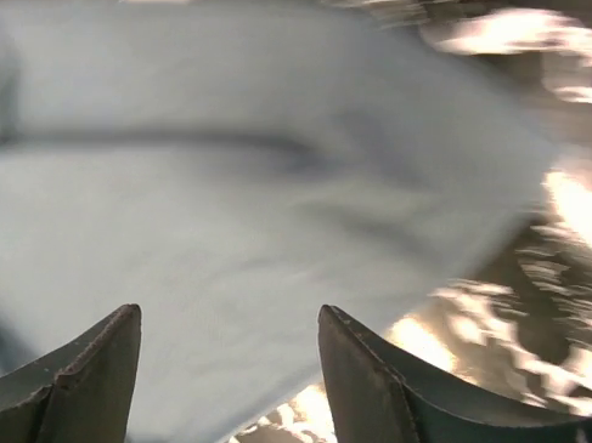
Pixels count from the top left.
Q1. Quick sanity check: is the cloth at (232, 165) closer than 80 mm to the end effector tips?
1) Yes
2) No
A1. 2

